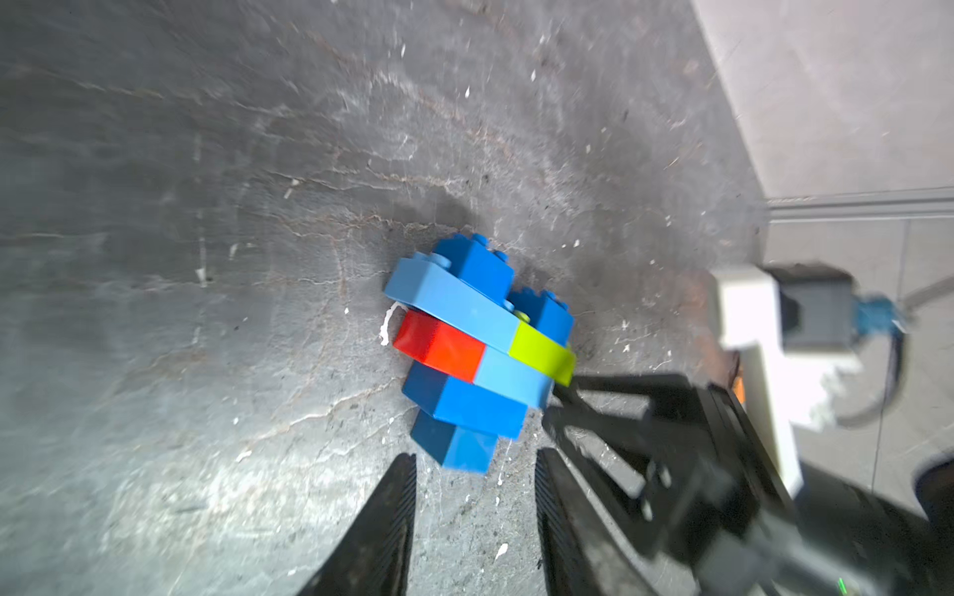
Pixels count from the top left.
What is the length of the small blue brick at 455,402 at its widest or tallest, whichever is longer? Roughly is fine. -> 7 centimetres
